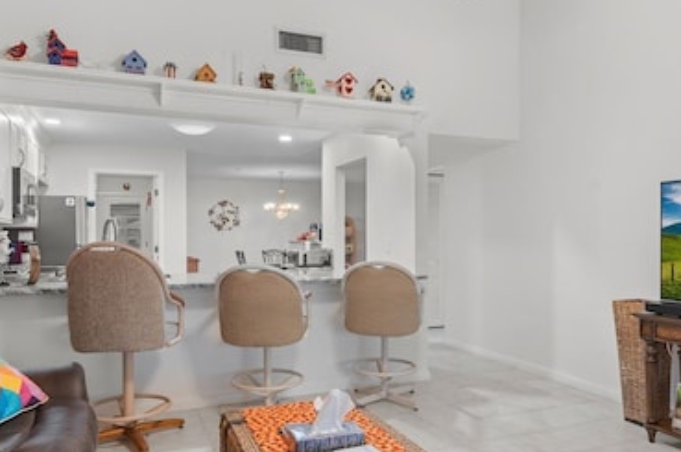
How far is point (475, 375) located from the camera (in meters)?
4.48

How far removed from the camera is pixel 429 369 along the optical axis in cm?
466

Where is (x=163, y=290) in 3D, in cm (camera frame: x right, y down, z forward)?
(-92, 34, 298)

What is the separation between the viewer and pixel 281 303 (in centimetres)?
332

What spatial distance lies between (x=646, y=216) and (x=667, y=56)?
1.02 metres

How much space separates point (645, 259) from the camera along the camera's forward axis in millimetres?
3605

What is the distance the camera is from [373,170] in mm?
4474

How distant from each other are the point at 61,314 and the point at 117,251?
2.96 ft

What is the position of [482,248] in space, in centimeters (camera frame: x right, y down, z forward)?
(134, 21, 521)

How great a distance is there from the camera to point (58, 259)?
12.2 ft

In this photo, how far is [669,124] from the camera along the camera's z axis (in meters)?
3.49

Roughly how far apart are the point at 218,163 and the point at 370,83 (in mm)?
1300

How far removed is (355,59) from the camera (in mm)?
4267

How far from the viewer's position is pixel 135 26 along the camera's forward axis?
375 cm

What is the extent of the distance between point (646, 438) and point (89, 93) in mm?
3890

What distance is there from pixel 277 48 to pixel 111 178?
146cm

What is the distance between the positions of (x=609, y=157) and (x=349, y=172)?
1.91m

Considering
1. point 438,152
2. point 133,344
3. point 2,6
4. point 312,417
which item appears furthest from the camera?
point 438,152

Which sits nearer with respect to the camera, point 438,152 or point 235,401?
point 235,401

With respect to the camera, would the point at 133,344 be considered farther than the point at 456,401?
No

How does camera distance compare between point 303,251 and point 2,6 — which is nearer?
point 2,6

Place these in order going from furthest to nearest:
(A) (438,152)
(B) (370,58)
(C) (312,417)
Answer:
(A) (438,152) > (B) (370,58) > (C) (312,417)

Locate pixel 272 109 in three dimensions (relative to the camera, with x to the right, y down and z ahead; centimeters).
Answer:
(-47, -81, 400)
